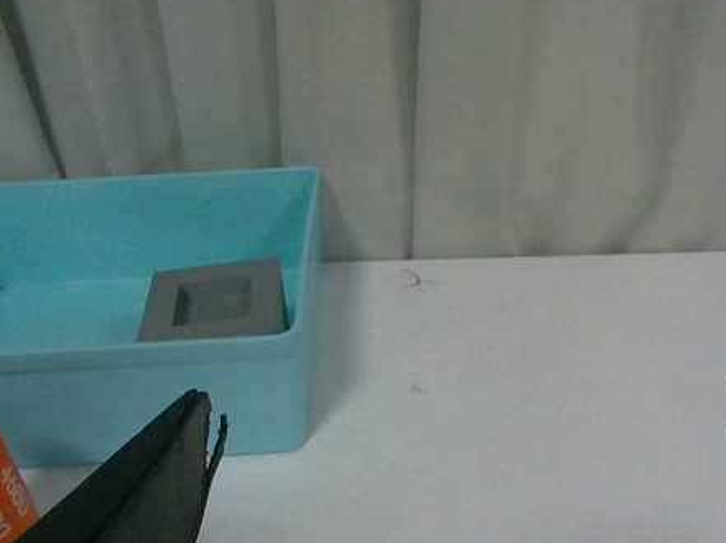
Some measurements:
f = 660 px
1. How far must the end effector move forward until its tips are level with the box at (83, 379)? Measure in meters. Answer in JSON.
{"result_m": 0.211}
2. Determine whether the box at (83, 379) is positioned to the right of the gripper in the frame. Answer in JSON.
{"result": false}
